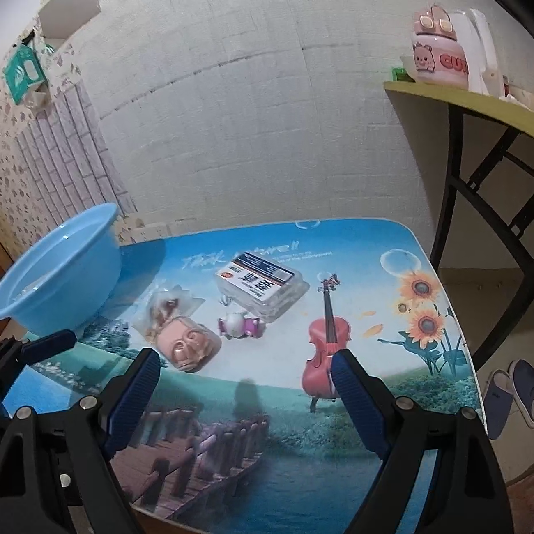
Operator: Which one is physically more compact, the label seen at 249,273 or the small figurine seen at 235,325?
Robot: The small figurine
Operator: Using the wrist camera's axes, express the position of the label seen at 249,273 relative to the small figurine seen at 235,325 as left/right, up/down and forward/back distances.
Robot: Right: 1.2 centimetres; up: 4.4 centimetres; forward: 3.8 centimetres
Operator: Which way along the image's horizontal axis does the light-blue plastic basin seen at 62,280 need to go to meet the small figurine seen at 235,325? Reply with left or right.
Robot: Right
